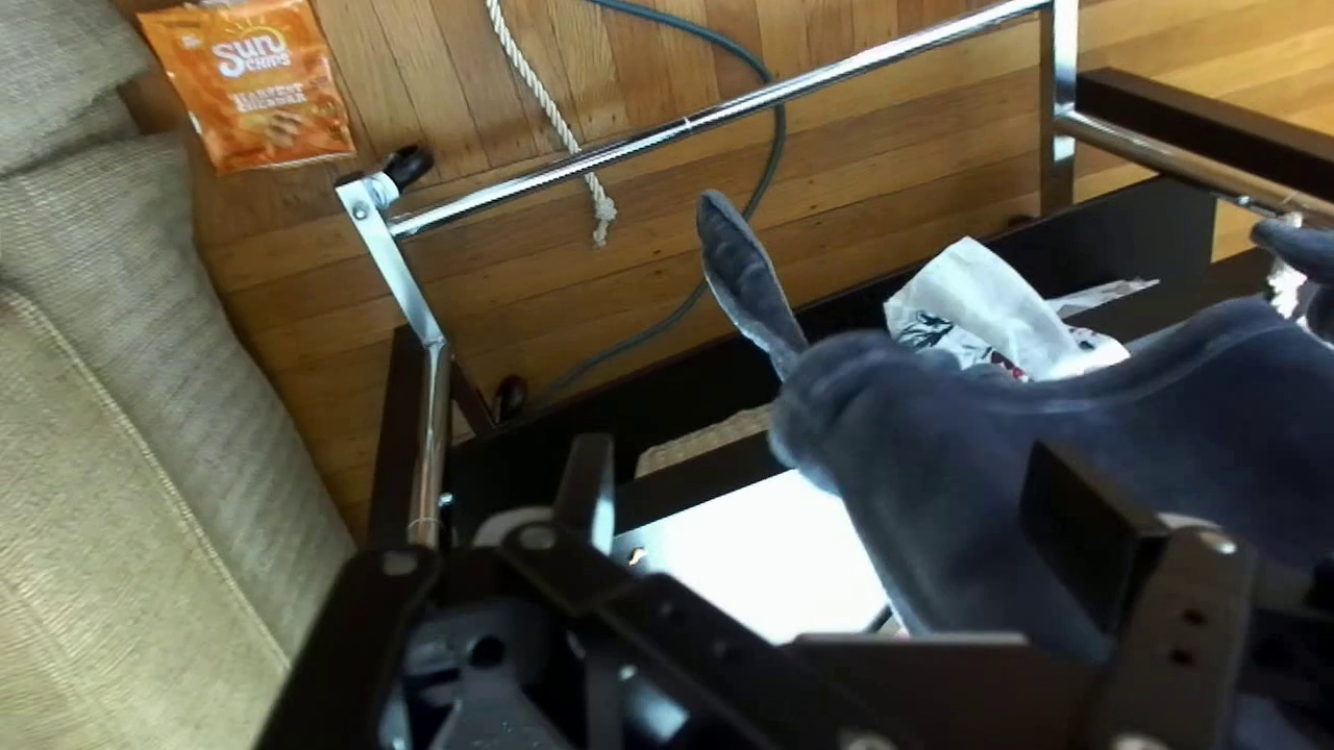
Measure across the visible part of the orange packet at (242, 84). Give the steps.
Real size ≈ 13.7 cm
Endpoints: (181, 97), (331, 66)
Size in pixels = √((331 − 181)² + (97 − 66)²) = 153 px
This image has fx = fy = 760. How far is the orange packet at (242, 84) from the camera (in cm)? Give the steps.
Depth = focal length × real size ÷ size in pixels = 760 × 13.7 ÷ 153 = 68.1 cm
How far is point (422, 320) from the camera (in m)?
0.756
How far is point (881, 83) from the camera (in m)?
0.862
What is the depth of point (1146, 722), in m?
0.072
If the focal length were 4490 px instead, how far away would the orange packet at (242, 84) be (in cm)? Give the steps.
Depth = focal length × real size ÷ size in pixels = 4490 × 13.7 ÷ 153 = 402.0 cm
